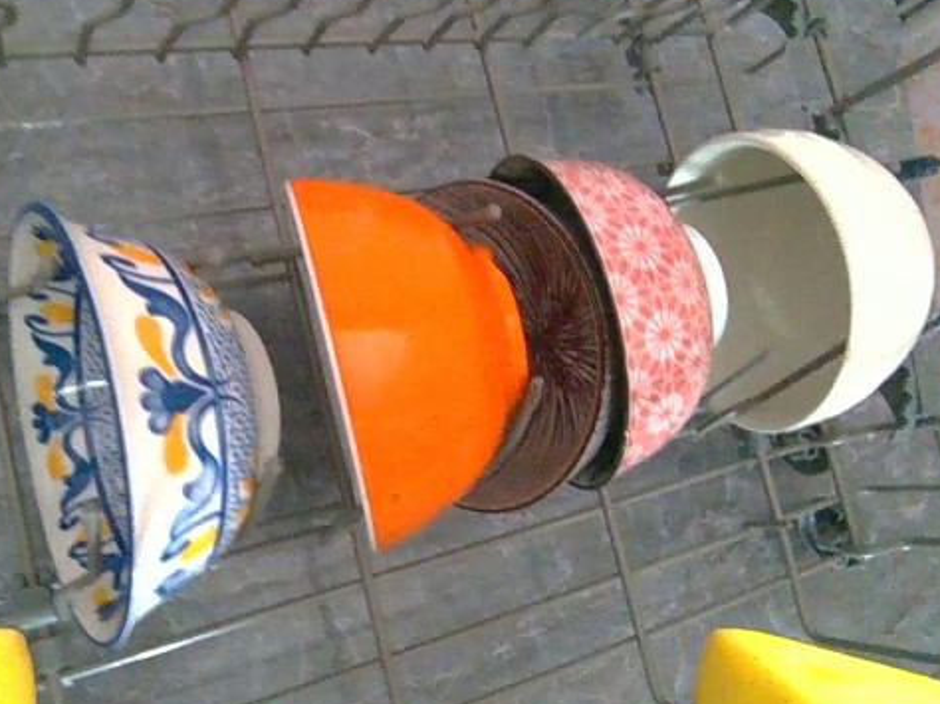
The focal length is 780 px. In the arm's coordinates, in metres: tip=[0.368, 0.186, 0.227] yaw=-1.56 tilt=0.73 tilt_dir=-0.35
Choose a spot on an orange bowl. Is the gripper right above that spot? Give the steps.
Orange bowl: pixel (417, 314)
Where the gripper would land: (195, 586)
Error right in the image ≈ 0.041 m
Error up in the image ≈ 0.074 m
Image right, in the arm's axes = (cos(yaw), sin(yaw)) = (cos(-1.56), sin(-1.56)) = (0.011, -1.000)
Image up, in the arm's axes = (-sin(yaw), cos(yaw)) = (1.000, 0.011)
Move = error right * image right + error up * image up = 0.041 * (0.011, -1.000) + 0.074 * (1.000, 0.011) = (0.074, -0.040) m
Target = tip + move = (0.368, 0.186) + (0.074, -0.040) = (0.442, 0.146) m
Length of the move = sqrt(0.074^2 + (-0.040)^2) = 0.084 m
Lined up (within 0.02 m)? 0.084 >= 0.02, so no
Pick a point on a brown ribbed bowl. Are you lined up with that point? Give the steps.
Brown ribbed bowl: pixel (544, 262)
Where the gripper would land: (195, 586)
Error right in the image ≈ 0.087 m
Error up in the image ≈ 0.097 m
Image right, in the arm's axes = (cos(yaw), sin(yaw)) = (cos(-1.56), sin(-1.56)) = (0.011, -1.000)
Image up, in the arm's axes = (-sin(yaw), cos(yaw)) = (1.000, 0.011)
Move = error right * image right + error up * image up = 0.087 * (0.011, -1.000) + 0.097 * (1.000, 0.011) = (0.098, -0.086) m
Target = tip + move = (0.368, 0.186) + (0.098, -0.086) = (0.466, 0.100) m
Length of the move = sqrt(0.098^2 + (-0.086)^2) = 0.130 m
Lined up (within 0.02 m)? 0.130 >= 0.02, so no
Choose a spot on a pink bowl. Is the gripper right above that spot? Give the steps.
Pink bowl: pixel (649, 262)
Where the gripper would land: (195, 586)
Error right in the image ≈ 0.109 m
Error up in the image ≈ 0.093 m
Image right, in the arm's axes = (cos(yaw), sin(yaw)) = (cos(-1.56), sin(-1.56)) = (0.011, -1.000)
Image up, in the arm's axes = (-sin(yaw), cos(yaw)) = (1.000, 0.011)
Move = error right * image right + error up * image up = 0.109 * (0.011, -1.000) + 0.093 * (1.000, 0.011) = (0.094, -0.108) m
Target = tip + move = (0.368, 0.186) + (0.094, -0.108) = (0.462, 0.078) m
Length of the move = sqrt(0.094^2 + (-0.108)^2) = 0.143 m
Lined up (within 0.02 m)? 0.143 >= 0.02, so no
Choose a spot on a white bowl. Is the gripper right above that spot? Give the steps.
White bowl: pixel (853, 268)
Where the gripper would land: (195, 586)
Error right in the image ≈ 0.188 m
Error up in the image ≈ 0.101 m
Image right, in the arm's axes = (cos(yaw), sin(yaw)) = (cos(-1.56), sin(-1.56)) = (0.011, -1.000)
Image up, in the arm's axes = (-sin(yaw), cos(yaw)) = (1.000, 0.011)
Move = error right * image right + error up * image up = 0.188 * (0.011, -1.000) + 0.101 * (1.000, 0.011) = (0.103, -0.187) m
Target = tip + move = (0.368, 0.186) + (0.103, -0.187) = (0.471, -0.001) m
Length of the move = sqrt(0.103^2 + (-0.187)^2) = 0.213 m
Lined up (within 0.02 m)? 0.213 >= 0.02, so no
